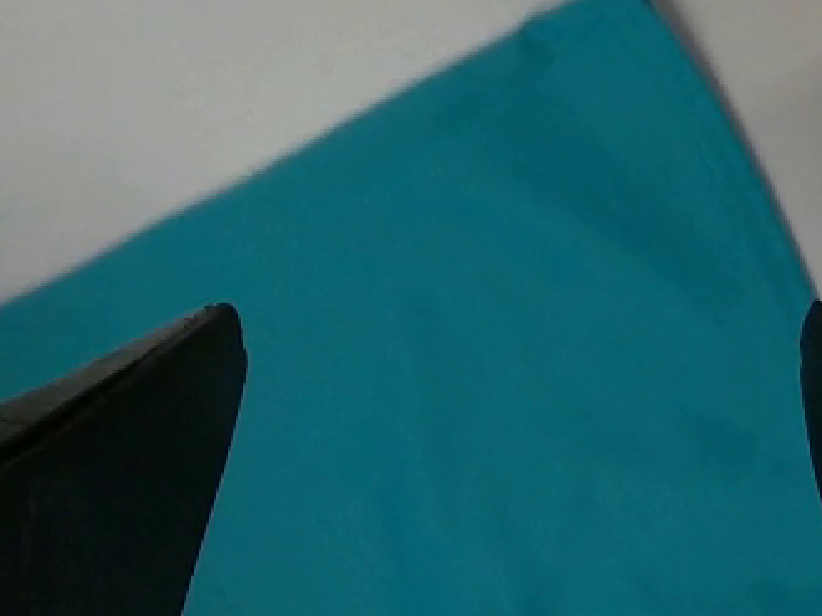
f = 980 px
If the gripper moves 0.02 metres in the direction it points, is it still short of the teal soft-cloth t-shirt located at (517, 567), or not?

Yes

